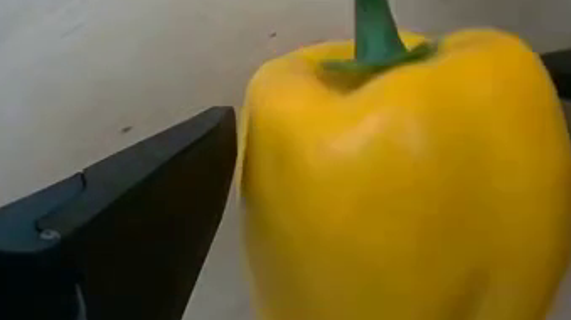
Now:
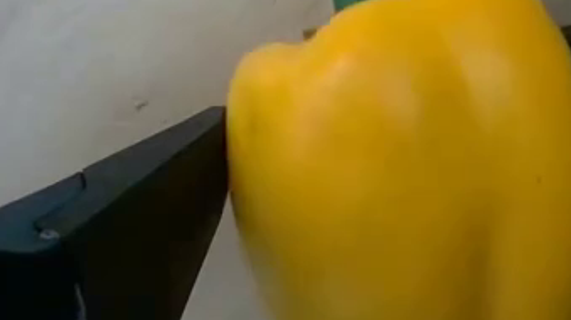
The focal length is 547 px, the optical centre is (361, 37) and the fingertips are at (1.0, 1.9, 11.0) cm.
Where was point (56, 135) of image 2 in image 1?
[42, 141]
